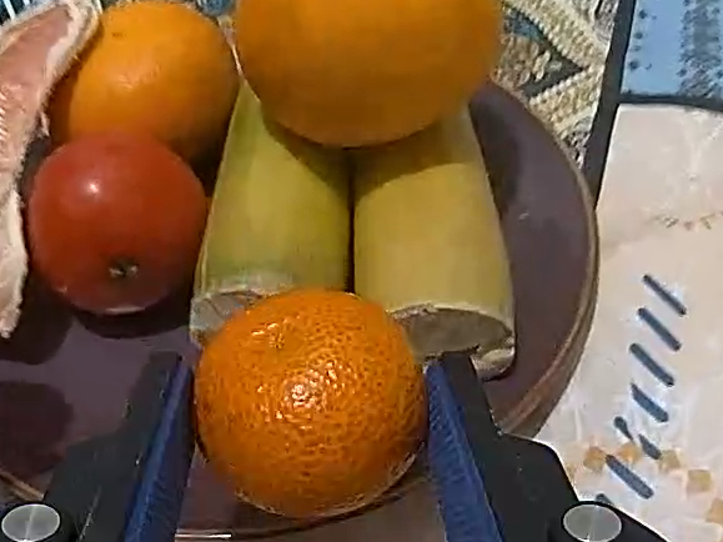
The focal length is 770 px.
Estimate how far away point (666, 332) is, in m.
0.181
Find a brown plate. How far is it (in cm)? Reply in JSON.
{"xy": [50, 387], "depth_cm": 18.9}
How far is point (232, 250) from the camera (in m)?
0.175
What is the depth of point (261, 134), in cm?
20.4
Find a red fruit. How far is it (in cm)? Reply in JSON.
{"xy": [113, 212], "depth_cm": 18.3}
